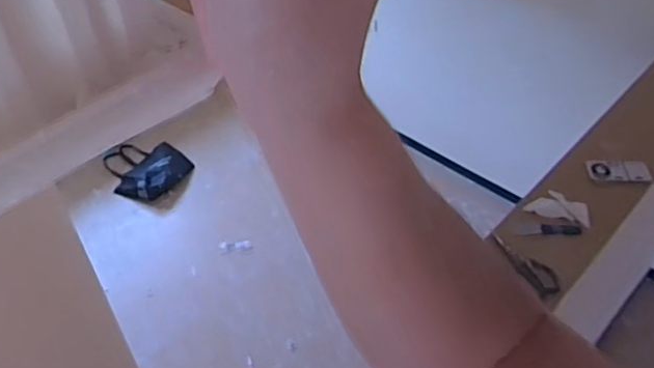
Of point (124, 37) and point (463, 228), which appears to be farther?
point (463, 228)

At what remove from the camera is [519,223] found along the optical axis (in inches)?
68.54

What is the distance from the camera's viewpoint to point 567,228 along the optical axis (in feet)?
5.745

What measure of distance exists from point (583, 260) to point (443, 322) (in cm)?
153.7

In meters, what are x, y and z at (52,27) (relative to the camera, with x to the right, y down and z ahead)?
(-0.097, -0.055, 0.206)

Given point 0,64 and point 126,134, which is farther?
point 126,134

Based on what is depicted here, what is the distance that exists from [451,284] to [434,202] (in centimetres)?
4.0

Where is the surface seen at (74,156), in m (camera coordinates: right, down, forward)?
(-0.094, -0.010, 0.222)

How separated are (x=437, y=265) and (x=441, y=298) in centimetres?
2.2

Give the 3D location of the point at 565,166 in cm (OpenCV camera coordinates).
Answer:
(69.7, -5.6, 185.9)

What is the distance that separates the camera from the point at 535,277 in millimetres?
1651

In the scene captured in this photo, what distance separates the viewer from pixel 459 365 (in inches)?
12.91

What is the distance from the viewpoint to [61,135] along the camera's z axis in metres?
0.209

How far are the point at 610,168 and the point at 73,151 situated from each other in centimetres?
199.6

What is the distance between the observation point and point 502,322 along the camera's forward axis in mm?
333

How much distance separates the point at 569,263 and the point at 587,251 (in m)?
0.076

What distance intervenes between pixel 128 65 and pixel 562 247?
1648 millimetres

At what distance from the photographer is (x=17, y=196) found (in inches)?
8.48

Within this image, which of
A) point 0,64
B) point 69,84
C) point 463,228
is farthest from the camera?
point 463,228

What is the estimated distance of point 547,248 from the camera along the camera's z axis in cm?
170.4

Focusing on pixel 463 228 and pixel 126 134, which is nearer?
pixel 126 134

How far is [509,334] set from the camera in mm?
336

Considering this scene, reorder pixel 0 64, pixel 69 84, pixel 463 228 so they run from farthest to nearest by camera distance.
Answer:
pixel 463 228, pixel 69 84, pixel 0 64
